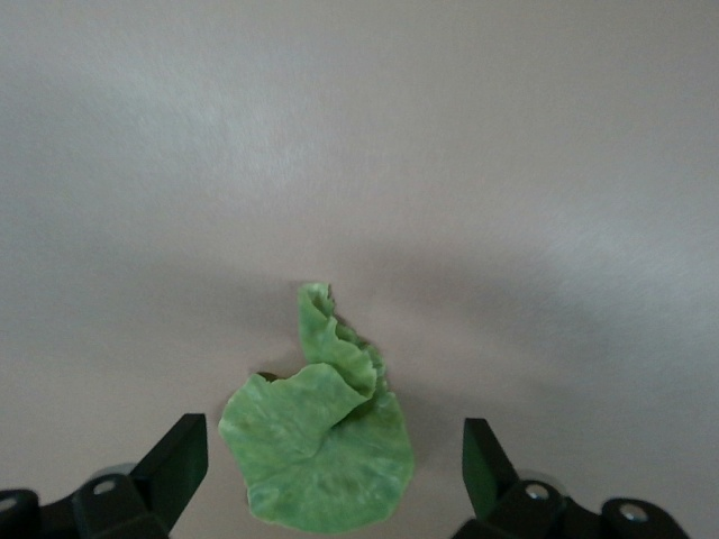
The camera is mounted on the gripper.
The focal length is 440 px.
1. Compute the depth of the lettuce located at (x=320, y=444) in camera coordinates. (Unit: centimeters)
24.8 centimeters
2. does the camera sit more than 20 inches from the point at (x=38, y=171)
Nope
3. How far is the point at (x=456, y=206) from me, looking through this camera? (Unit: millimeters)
230 millimeters
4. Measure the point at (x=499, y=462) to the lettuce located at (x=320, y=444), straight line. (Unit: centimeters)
14.8 centimeters
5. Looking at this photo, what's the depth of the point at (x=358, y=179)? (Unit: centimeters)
22.9 centimeters
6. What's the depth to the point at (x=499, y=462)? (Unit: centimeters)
12.1 centimeters
